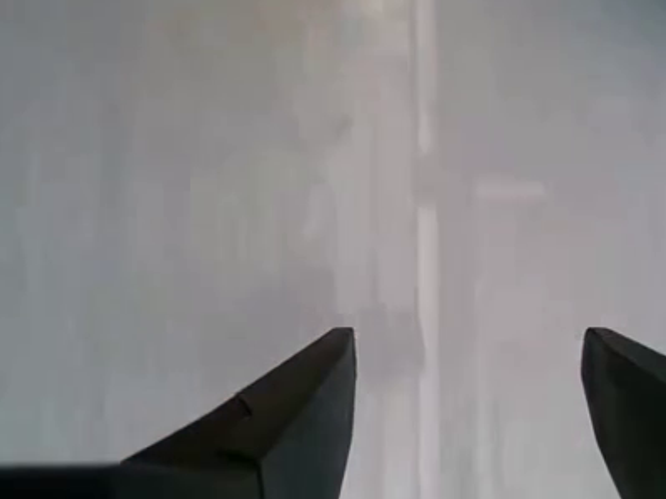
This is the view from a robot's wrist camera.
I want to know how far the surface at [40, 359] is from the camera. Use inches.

I'd estimate 9.2 inches.

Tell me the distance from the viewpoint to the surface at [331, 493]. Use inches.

Somewhere near 3.6 inches.

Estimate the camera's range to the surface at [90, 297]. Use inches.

Roughly 9.3 inches.

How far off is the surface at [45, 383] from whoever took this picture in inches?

That's 9.2 inches.

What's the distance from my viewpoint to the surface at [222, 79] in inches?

Roughly 9.7 inches.

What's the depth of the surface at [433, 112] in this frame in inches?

9.9 inches or so.

